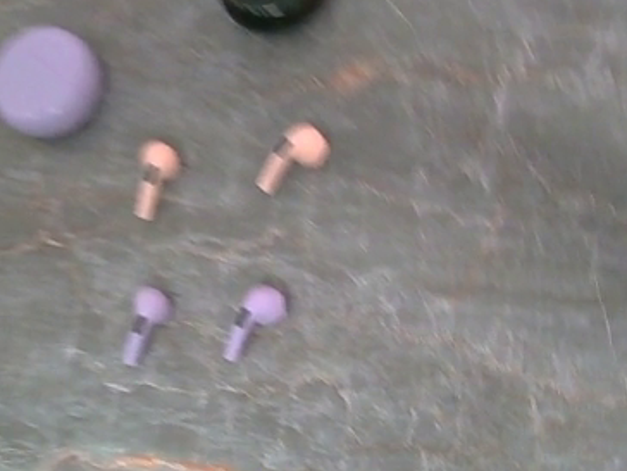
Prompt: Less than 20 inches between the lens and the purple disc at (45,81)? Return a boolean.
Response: true

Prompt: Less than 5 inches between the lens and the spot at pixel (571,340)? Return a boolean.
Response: false

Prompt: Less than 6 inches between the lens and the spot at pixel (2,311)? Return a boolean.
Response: false

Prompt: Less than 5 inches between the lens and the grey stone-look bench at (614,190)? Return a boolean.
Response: false

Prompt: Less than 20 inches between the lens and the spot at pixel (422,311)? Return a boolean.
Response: true

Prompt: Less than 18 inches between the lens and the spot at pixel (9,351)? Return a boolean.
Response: true

